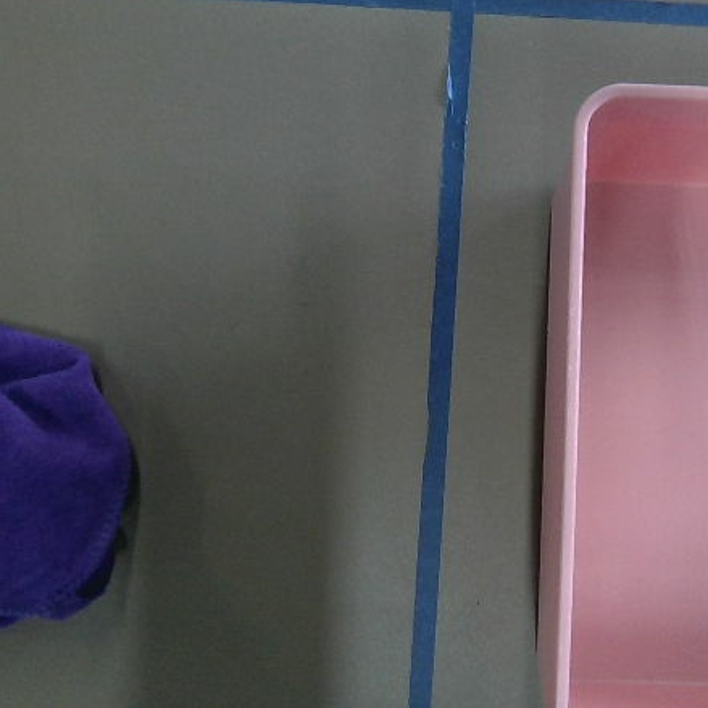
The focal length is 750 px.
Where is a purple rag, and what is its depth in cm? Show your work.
Location: (26, 457)
Edges: (26, 334), (26, 616)
Size in the image = 616 - 334 = 282 px
True size ≈ 11.6 cm
Depth = focal length * true size / size in the image = 750 * 11.6 / 282 = 30.9 cm
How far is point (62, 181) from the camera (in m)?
0.33
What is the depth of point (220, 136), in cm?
33.1
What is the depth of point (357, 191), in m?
0.33
